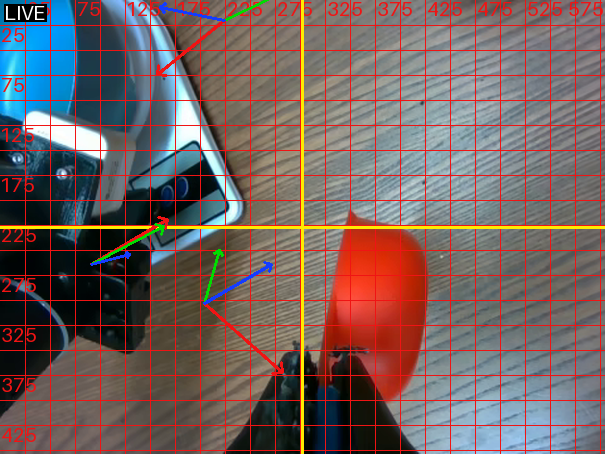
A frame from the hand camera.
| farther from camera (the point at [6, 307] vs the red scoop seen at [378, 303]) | The point at [6, 307]. |
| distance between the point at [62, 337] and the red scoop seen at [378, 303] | 17 cm. |
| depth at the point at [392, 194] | 27 cm. |
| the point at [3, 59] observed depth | 32 cm. |
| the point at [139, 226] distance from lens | 28 cm. |
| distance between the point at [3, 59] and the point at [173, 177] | 16 cm. |
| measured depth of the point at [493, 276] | 25 cm. |
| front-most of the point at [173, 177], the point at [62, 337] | The point at [62, 337]. |
